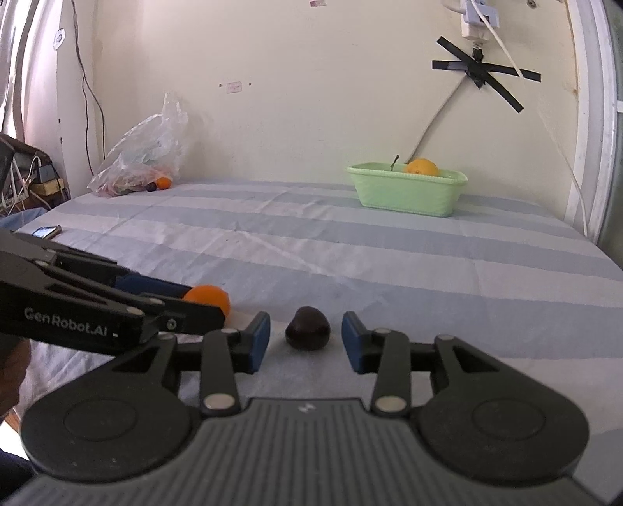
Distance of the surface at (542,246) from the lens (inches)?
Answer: Approximately 10.0 inches
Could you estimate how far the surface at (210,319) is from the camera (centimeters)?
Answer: Approximately 13.9 centimeters
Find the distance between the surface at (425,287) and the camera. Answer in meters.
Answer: Approximately 0.206 meters
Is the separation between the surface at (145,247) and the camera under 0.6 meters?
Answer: Yes
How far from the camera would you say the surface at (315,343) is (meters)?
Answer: Approximately 0.150 meters
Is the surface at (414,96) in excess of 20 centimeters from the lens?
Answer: Yes
